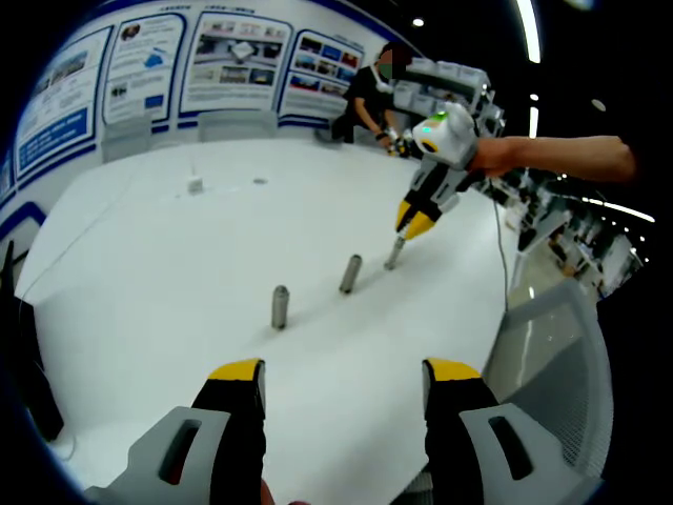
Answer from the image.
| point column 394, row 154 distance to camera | 142.6 cm |
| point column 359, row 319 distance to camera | 26.4 cm |
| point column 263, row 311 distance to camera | 23.8 cm |
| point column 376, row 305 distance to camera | 28.9 cm |
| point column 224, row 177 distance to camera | 49.9 cm |
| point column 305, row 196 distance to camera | 50.2 cm |
